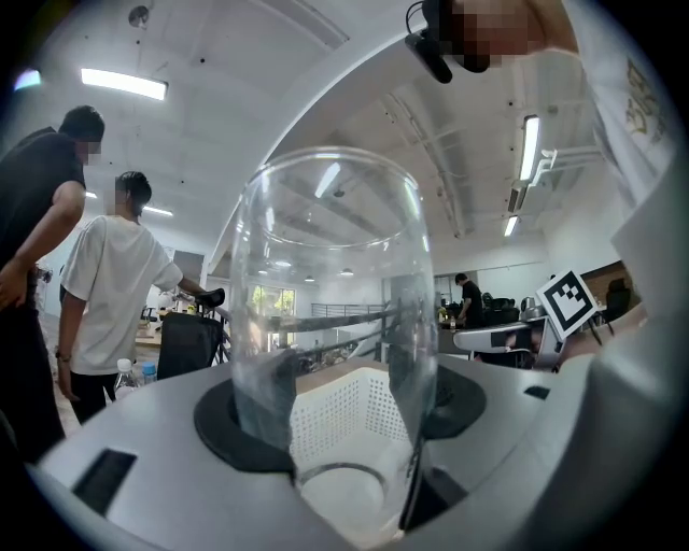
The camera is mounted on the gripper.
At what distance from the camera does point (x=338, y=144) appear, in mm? 2252 millimetres
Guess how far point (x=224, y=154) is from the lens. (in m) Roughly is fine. 2.17 metres
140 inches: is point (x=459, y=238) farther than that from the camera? yes
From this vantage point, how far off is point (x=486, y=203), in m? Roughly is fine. 3.02 metres
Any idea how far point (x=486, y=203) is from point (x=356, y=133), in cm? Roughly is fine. 346 centimetres
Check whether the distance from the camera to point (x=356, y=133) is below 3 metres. yes
